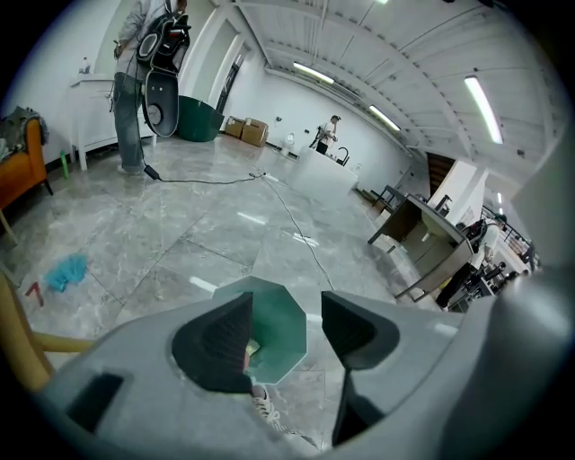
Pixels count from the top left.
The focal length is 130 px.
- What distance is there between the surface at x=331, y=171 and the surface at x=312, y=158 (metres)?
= 0.29
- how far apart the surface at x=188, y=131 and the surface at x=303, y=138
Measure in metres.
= 4.03
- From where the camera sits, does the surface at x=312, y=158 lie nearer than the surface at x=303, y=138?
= Yes.
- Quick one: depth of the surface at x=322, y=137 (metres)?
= 3.31
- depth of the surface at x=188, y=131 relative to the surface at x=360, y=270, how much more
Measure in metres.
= 0.58
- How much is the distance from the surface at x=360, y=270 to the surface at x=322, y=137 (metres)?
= 3.63
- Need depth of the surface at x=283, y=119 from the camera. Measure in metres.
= 4.15
